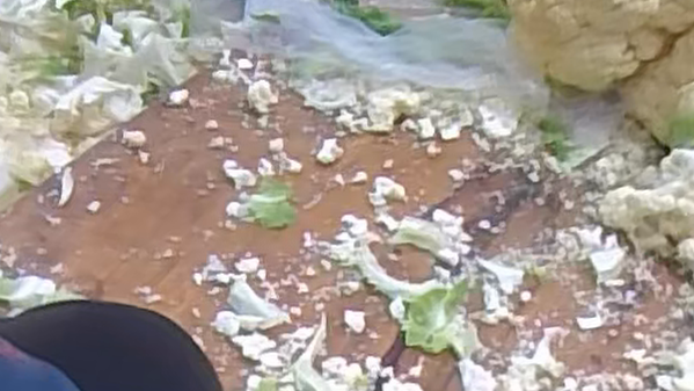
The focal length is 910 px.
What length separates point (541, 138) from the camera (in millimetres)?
700

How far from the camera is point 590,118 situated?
70.5 centimetres

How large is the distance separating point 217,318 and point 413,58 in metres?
0.274

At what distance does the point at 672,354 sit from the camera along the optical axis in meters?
0.557

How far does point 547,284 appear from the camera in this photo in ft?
1.930

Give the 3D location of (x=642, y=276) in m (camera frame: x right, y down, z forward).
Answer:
(0.187, 0.051, 0.604)

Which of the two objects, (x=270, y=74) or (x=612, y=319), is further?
(x=270, y=74)

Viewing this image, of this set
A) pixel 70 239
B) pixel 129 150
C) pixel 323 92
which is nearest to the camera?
pixel 70 239

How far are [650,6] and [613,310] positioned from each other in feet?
0.698

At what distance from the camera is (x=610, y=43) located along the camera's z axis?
2.177 feet

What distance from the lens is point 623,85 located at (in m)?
0.693

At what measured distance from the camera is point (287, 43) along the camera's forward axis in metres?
0.714

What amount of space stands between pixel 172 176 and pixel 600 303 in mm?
285

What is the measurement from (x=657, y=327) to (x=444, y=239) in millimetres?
137

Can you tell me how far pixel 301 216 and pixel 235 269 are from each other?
6.7 centimetres

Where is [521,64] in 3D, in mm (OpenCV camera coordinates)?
(130, -99, 692)

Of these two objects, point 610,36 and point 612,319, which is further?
point 610,36

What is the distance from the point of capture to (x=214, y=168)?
0.618m

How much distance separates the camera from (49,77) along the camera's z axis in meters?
0.800

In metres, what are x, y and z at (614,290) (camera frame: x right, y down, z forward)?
(0.166, 0.058, 0.590)

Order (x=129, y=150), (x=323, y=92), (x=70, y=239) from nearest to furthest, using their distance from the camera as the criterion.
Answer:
(x=70, y=239)
(x=129, y=150)
(x=323, y=92)

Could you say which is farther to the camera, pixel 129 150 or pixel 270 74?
pixel 270 74

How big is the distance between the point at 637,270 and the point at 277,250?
0.763ft
